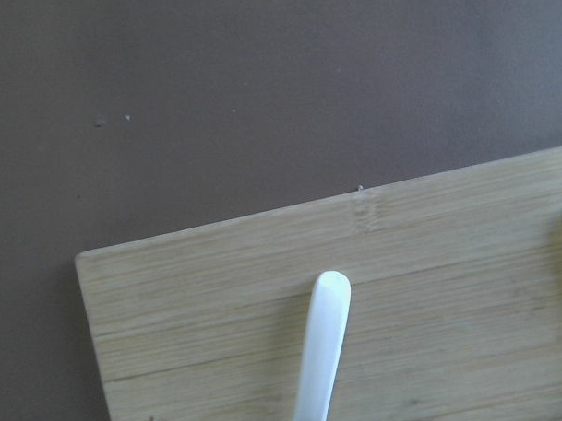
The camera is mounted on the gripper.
Query: what is distance of the surface at x=125, y=272 to the camera
Measure in cm. Return JSON.
Result: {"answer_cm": 20.7}
Query: Is the surface at x=434, y=341 more distant from the camera than 40 cm? Return JSON.
Result: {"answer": false}
Query: Determine the distance from the surface at x=498, y=157 to the surface at x=125, y=272. Measure in cm. Return JSON.
Result: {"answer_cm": 19.0}
Query: what is distance of the surface at x=459, y=239 to the camera
Measure in cm. Return JSON.
Result: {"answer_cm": 19.4}
